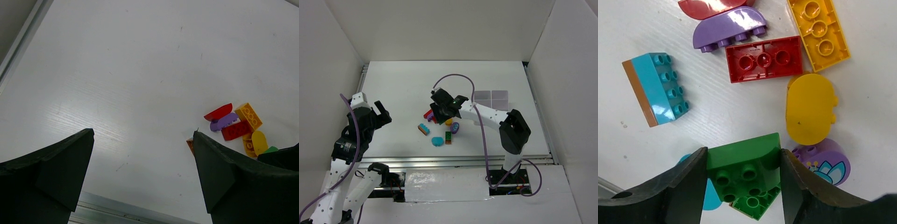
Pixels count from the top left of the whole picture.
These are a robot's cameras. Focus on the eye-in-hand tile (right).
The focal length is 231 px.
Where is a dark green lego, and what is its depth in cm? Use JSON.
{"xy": [746, 168], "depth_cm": 13.0}
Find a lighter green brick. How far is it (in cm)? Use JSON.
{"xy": [759, 205], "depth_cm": 23.4}
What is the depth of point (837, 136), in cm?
23.3
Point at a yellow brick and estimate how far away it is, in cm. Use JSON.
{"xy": [818, 26], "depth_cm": 18.7}
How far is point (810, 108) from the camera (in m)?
0.196
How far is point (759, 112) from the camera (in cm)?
23.4
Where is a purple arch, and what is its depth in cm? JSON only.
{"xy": [730, 29], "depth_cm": 18.3}
